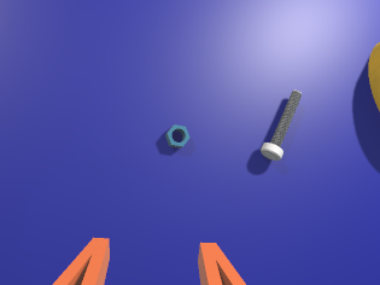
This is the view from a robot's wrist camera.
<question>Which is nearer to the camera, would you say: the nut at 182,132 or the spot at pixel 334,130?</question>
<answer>The nut at 182,132.</answer>
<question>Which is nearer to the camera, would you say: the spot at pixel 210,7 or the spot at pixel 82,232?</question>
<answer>The spot at pixel 82,232.</answer>
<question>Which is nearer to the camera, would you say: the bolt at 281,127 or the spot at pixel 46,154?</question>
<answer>The spot at pixel 46,154.</answer>
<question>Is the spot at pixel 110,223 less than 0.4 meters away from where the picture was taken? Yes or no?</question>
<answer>Yes.</answer>
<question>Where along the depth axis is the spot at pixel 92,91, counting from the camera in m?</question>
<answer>0.208 meters.</answer>
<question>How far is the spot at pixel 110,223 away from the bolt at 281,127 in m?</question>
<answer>0.128 meters.</answer>
